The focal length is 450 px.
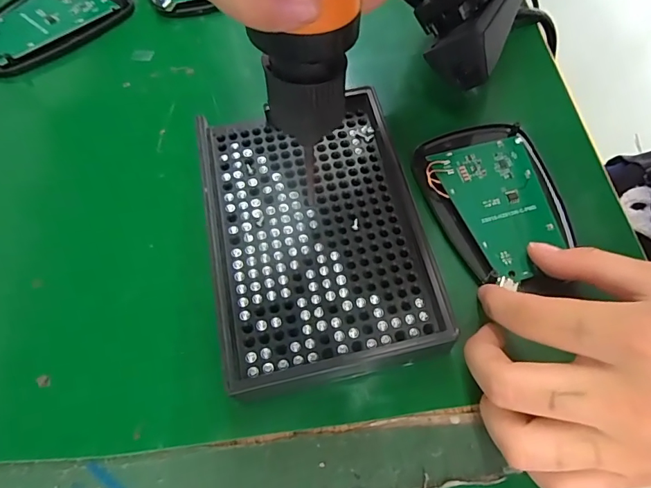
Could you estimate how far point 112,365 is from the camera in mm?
196

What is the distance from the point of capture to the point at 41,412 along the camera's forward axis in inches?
7.44

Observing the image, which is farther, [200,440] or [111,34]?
[111,34]

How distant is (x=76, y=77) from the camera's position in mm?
278

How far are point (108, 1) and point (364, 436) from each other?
0.30 metres

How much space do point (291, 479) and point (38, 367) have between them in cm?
11.8

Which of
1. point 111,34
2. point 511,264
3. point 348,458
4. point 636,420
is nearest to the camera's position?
point 636,420

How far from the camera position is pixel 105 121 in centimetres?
26.4

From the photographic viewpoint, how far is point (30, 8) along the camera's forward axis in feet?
0.99

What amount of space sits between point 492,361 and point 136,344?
0.484 feet

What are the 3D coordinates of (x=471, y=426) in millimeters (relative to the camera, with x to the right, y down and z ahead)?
(59, 74, 174)

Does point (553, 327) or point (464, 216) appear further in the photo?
point (464, 216)

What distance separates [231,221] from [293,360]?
0.07 m

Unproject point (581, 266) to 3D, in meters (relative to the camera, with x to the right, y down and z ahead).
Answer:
(0.107, 0.009, 0.178)

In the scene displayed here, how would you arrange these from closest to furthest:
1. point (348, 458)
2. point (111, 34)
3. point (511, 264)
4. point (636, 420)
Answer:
point (636, 420) < point (348, 458) < point (511, 264) < point (111, 34)

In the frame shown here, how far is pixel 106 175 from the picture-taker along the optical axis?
24.4 cm

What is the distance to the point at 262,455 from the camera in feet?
0.58

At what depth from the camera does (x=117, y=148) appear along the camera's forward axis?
25.4 centimetres

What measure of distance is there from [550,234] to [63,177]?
247 mm

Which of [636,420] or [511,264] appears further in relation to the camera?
[511,264]

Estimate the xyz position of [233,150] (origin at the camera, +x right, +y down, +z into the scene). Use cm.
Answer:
(-4.5, -4.6, 23.0)

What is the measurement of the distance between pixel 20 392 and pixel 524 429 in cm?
19.9

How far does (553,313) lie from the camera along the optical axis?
15.1cm
